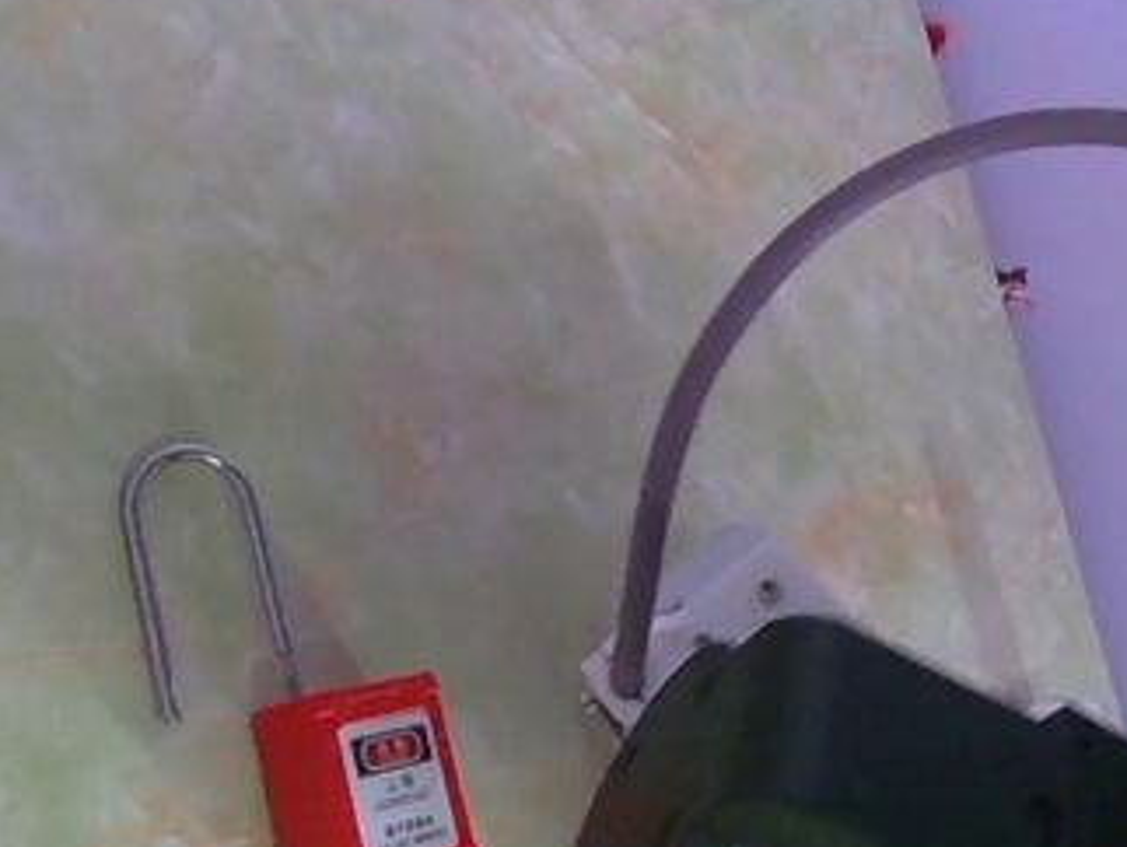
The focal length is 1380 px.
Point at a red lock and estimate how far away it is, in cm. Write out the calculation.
Position in the image: (355, 757)
Endpoints: (271, 820), (458, 773)
Apparent span = √((458 − 271)² + (820 − 773)²) = 193 px
Physical span ≈ 4.1 cm
Distance from the camera = focal length × physical span ÷ apparent span = 1380 × 4.1 ÷ 193 = 29.3 cm
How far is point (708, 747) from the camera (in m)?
0.212
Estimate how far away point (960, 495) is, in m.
0.656
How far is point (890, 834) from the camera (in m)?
0.193
